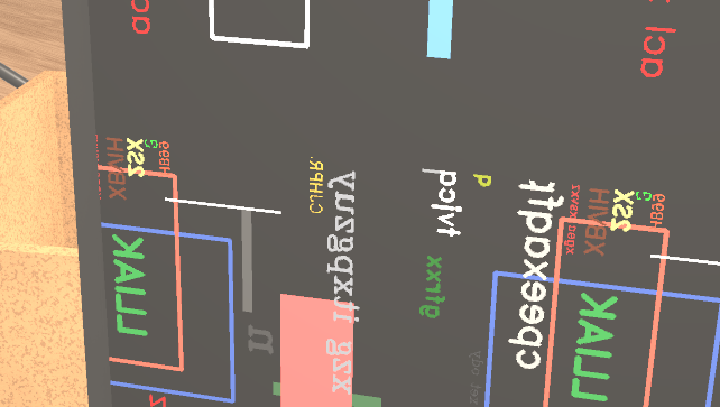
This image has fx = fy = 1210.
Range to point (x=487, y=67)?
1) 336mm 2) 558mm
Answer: 1)
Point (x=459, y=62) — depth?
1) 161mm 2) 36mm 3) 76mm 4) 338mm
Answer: 4)
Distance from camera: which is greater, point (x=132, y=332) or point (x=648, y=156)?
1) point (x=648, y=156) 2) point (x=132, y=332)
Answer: 2)
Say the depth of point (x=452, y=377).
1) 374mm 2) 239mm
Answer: 1)
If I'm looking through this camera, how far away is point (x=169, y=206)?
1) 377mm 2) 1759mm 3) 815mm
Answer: 1)
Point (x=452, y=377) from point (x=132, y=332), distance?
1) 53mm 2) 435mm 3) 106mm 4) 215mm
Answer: 3)
